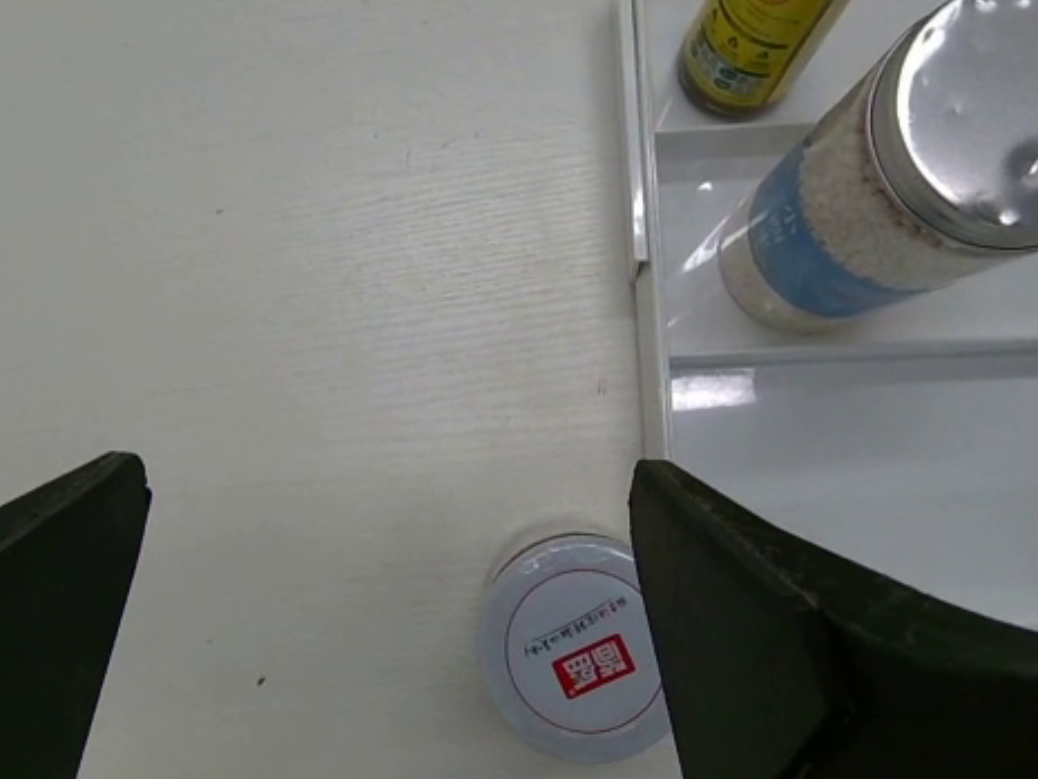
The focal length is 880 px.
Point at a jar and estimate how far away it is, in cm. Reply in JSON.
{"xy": [990, 141], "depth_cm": 18.3}
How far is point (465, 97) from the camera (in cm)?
36.3
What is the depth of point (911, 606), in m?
0.084
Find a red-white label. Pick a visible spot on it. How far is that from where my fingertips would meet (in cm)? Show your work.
Where the fingertips would meet: at (382, 477), depth ≈ 14.9 cm
Red-white label: at (601, 661), depth ≈ 23.9 cm
Ahead = object depth - fingertip depth = 23.9 - 14.9 = 9.0 cm
Right of the fingertips ≈ 5.7 cm
Down from the fingertips ≈ 6.1 cm
Straight-line distance = √(ahead² + right² + down²) = √(9.0² + 5.7² + 6.1²) = 12.3 cm
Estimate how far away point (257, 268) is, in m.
0.364
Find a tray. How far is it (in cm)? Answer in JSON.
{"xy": [954, 443], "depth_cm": 32.2}
